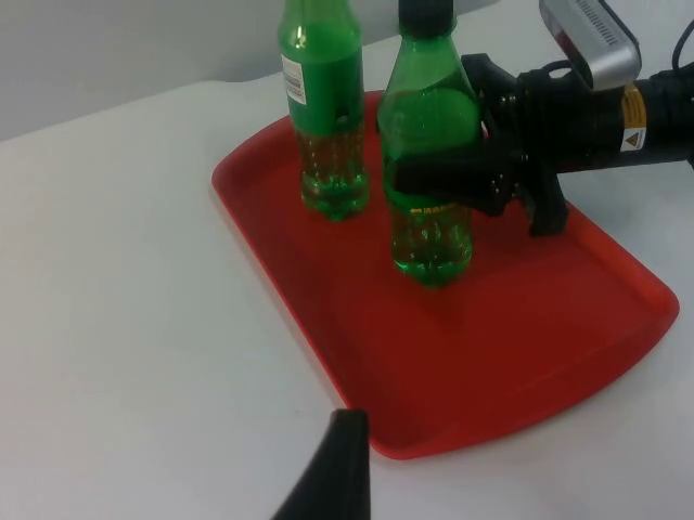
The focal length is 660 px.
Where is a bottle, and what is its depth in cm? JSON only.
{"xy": [319, 33], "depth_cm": 45.8}
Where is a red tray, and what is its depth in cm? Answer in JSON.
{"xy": [461, 365], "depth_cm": 48.0}
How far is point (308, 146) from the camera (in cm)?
53.3
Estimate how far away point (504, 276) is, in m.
0.536
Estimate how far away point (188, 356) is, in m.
0.499
